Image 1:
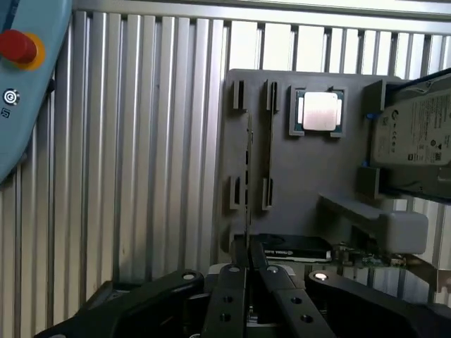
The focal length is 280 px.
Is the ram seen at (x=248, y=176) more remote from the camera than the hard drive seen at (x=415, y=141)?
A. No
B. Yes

B

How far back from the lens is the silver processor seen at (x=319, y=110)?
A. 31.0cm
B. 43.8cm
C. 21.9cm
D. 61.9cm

A

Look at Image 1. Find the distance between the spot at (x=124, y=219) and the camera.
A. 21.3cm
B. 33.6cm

B

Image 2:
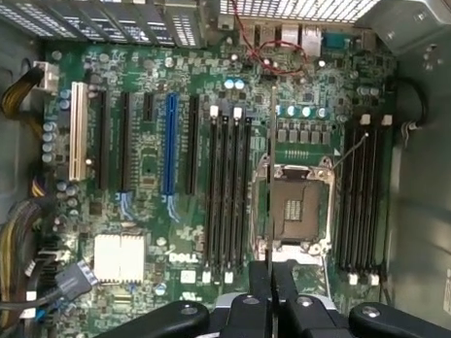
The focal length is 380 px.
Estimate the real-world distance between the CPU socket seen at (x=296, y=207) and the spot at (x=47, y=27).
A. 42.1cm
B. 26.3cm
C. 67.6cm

B

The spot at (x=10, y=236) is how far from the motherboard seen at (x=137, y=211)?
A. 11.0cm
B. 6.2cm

A

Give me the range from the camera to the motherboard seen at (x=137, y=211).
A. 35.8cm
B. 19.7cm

A

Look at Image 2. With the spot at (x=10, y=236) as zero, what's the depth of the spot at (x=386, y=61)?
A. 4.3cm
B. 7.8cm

B

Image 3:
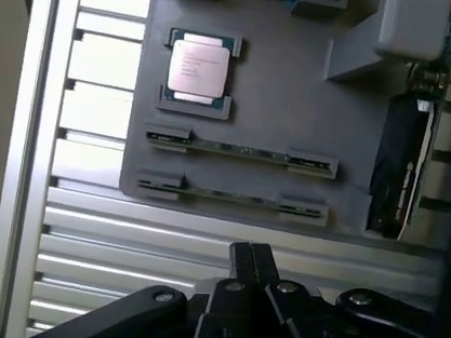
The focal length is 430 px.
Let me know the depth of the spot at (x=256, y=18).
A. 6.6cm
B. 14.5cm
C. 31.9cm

C

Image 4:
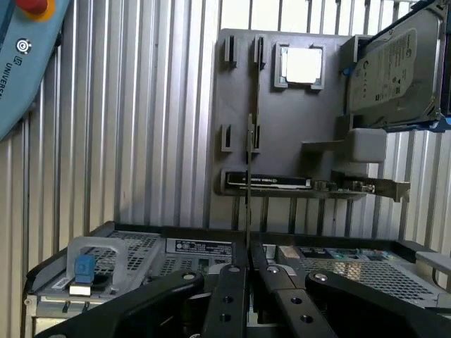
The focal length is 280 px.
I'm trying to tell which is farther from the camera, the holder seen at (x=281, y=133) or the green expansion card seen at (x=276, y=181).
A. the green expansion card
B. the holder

B

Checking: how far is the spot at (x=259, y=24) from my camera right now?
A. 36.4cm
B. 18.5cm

A

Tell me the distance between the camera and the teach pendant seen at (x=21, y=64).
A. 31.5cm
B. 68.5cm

A

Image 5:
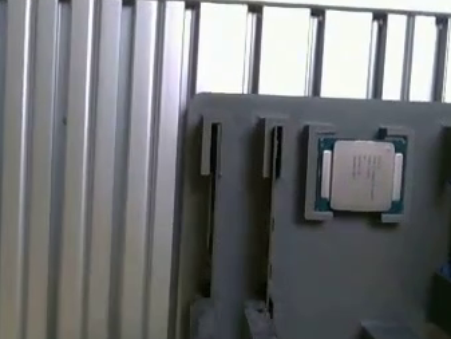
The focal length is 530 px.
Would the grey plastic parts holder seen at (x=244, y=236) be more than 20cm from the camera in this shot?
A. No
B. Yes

B

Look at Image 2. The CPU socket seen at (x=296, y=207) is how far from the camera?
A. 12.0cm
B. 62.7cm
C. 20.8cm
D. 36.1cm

D

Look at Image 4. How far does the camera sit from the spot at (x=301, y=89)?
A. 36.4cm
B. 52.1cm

A

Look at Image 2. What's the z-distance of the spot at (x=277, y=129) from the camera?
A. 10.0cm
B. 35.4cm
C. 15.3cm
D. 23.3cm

B

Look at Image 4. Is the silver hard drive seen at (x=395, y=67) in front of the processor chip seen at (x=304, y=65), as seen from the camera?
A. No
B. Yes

B

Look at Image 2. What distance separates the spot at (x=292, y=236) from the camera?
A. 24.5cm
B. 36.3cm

B

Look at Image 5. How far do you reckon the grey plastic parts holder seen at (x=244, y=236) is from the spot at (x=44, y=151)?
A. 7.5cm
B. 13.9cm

B

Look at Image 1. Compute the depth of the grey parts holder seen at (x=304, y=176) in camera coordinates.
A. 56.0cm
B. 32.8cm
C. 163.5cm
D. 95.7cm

B

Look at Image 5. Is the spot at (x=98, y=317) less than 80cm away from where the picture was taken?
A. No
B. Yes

B

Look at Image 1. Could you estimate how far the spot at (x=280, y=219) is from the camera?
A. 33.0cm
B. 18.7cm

A

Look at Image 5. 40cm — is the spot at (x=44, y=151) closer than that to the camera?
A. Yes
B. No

A

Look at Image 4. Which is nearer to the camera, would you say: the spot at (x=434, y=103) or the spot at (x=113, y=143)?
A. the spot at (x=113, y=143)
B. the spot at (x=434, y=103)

B

